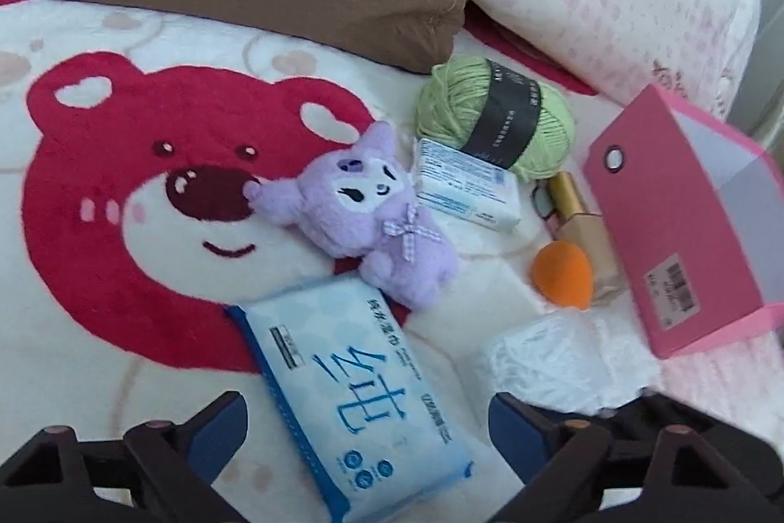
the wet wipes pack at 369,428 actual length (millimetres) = 115
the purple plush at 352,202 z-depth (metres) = 0.24
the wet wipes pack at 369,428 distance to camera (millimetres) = 201
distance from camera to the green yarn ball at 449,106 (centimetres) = 30
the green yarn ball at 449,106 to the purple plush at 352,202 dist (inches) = 5
